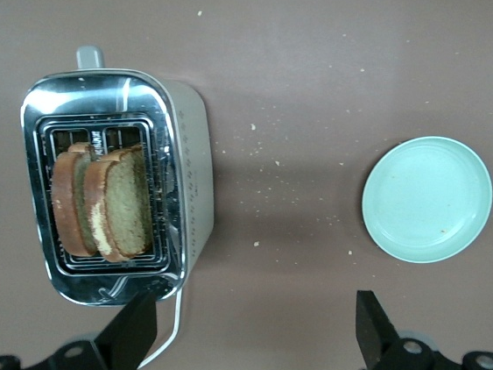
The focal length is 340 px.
After exchanging the two side halves of this picture, would the right half contain the toaster? Answer: yes
Which way should the gripper move sideways to bump into the toaster, right or left, from the camera's view? Answer: left
If the camera pans steadily, which direction, left or right, makes the mint-green plate at x=426, y=201 drop out of view soonest? Answer: left
